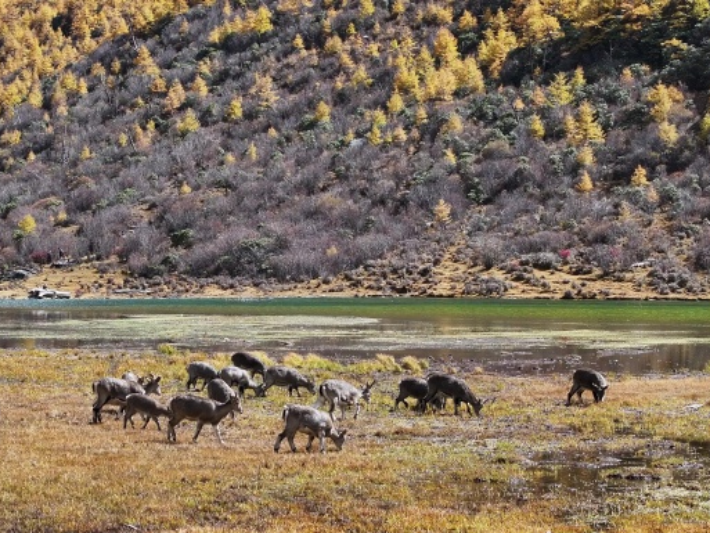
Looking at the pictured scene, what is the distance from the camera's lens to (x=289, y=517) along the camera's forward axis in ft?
47.7

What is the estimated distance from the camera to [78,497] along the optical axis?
15.3 m

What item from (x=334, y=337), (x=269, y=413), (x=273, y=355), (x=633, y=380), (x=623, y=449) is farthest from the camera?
(x=334, y=337)

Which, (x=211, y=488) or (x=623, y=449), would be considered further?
(x=623, y=449)

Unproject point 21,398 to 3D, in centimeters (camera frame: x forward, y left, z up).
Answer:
(2701, 940, -371)

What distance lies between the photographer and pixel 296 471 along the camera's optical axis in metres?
17.7

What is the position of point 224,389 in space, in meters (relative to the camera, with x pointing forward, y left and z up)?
(24.47, 3.30, -3.12)

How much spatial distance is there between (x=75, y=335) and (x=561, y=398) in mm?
34448

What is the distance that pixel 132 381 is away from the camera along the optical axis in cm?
2537

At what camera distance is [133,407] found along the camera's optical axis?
22120 mm

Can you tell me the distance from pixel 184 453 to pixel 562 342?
35.3 m

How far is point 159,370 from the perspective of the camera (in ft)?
116

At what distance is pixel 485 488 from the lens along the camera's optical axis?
55.1 ft

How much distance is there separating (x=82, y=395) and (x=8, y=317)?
166 feet

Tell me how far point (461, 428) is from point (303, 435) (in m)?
3.99

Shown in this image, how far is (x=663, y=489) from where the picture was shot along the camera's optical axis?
55.6 ft

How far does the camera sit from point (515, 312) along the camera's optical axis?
7810cm

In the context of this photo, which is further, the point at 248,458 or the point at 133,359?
the point at 133,359

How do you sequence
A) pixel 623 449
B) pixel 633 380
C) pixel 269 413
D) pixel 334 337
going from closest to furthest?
pixel 623 449 < pixel 269 413 < pixel 633 380 < pixel 334 337

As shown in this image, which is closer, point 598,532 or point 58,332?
point 598,532

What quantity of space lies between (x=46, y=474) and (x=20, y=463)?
1.29 meters

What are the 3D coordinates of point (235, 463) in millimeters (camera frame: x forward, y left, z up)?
(18209, 2243, -3705)

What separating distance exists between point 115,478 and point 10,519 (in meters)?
2.70
